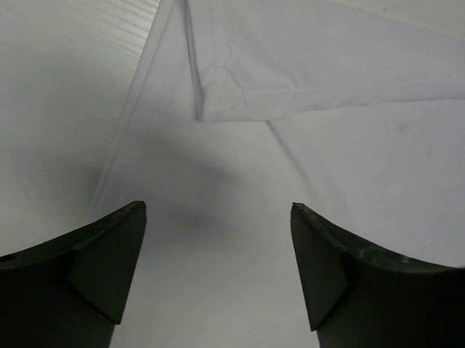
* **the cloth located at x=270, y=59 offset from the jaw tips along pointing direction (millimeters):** 106
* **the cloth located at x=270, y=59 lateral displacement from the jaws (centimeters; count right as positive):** 3.5
